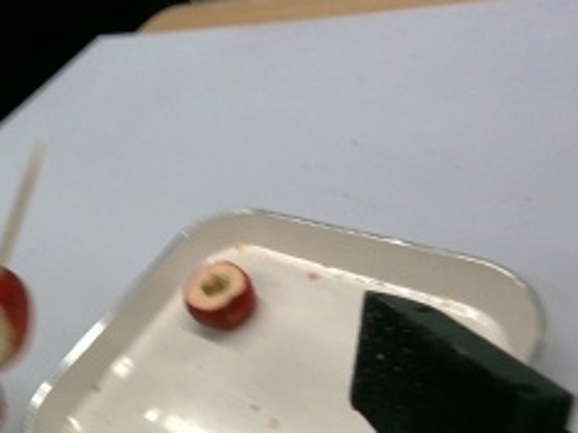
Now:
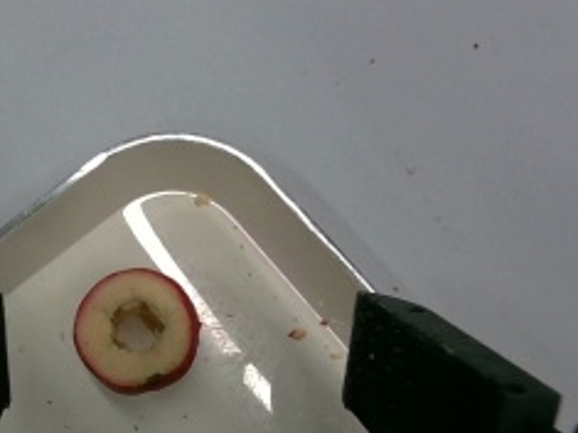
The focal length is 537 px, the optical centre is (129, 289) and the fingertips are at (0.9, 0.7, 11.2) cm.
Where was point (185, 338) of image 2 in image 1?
[242, 286]
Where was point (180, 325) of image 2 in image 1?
[238, 282]
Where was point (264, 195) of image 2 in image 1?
[286, 224]
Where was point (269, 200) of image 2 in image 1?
[291, 225]
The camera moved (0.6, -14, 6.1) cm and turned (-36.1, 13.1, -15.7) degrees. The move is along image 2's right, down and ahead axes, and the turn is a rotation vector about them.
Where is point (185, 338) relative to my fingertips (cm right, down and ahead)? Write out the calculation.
Same point in image 1: (242, 286)
Lens distortion: small
Without the rotation = (242, 286) rotated by (36.1, -13.1, 15.7) degrees = (175, -76)
Disparity in y = -76 - 338 = -414 px
Pixels from centre = -76 - 289 = -365 px
Depth = (focal length × move down - pixels from centre × move ahead) / disparity = (537 × (-14) - (-365) × 6.1) / (-414) = (-7518 - (-2226.5)) / (-414) = -5291.5 / (-414) = 12.8 cm
Right of the camera = (x - centre x) × depth / focal length = (185 - 129) × 12.8 / 537 = 1.3 cm
Down from the camera = (y - centre y) × depth / focal length = (338 - 289) × 12.8 / 537 = 1.2 cm
Offset = (right, down, depth) - fingertips = (1.3, 1.2, 12.8) - (0.9, 0.7, 11.2) = (0.4, 0.5, 1.6) cm
Would closing now pinch that exact spot? maybe
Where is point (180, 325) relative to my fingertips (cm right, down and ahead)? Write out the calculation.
Same point in image 1: (238, 282)
Lens distortion: small
Without the rotation = (238, 282) rotated by (36.1, -13.1, 15.7) degrees = (173, -83)
Disparity in y = -83 - 325 = -408 px
Pixels from centre = -83 - 289 = -372 px
Depth = (focal length × move down - pixels from centre × move ahead) / disparity = (537 × (-14) - (-372) × 6.1) / (-408) = (-7518 - (-2269.2)) / (-408) = -5248.8 / (-408) = 12.9 cm
Right of the camera = (x - centre x) × depth / focal length = (180 - 129) × 12.9 / 537 = 1.2 cm
Down from the camera = (y - centre y) × depth / focal length = (325 - 289) × 12.9 / 537 = 0.9 cm
Offset = (right, down, depth) - fingertips = (1.2, 0.9, 12.9) - (0.9, 0.7, 11.2) = (0.3, 0.2, 1.7) cm
Would closing now pinch that exact spot? no
